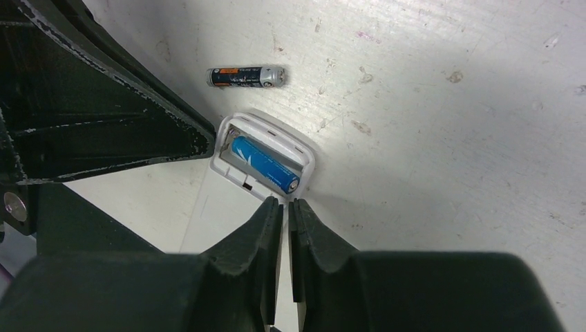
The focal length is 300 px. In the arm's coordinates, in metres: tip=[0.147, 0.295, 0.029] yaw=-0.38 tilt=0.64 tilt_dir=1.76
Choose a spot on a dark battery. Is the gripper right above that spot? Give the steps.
Dark battery: at (265, 76)
Going straight down, the gripper lands at: (291, 195)
Offset right in the image ≈ -0.015 m
Offset up in the image ≈ 0.059 m
Image right, in the arm's axes = (cos(yaw), sin(yaw)) = (cos(-0.38), sin(-0.38)) = (0.929, -0.371)
Image up, in the arm's axes = (-sin(yaw), cos(yaw)) = (0.371, 0.929)
Move = offset right * image right + offset up * image up = -0.015 * (0.929, -0.371) + 0.059 * (0.371, 0.929) = (0.008, 0.060) m
Goal = tip + move = (0.147, 0.295) + (0.008, 0.060) = (0.155, 0.355) m
Length of the move = sqrt(0.008^2 + 0.060^2) = 0.061 m
Lined up (within 0.02 m)? 0.061 >= 0.02, so no
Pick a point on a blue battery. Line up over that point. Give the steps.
Blue battery: at (263, 162)
Going straight down, the gripper lands at: (291, 195)
Offset right in the image ≈ -0.013 m
Offset up in the image ≈ 0.017 m
Image right, in the arm's axes = (cos(yaw), sin(yaw)) = (cos(-0.38), sin(-0.38)) = (0.929, -0.371)
Image up, in the arm's axes = (-sin(yaw), cos(yaw)) = (0.371, 0.929)
Move = offset right * image right + offset up * image up = -0.013 * (0.929, -0.371) + 0.017 * (0.371, 0.929) = (-0.006, 0.021) m
Goal = tip + move = (0.147, 0.295) + (-0.006, 0.021) = (0.141, 0.316) m
Length of the move = sqrt((-0.006)^2 + 0.021^2) = 0.022 m
Already lined up (within 0.02 m)? 0.022 >= 0.02, so no
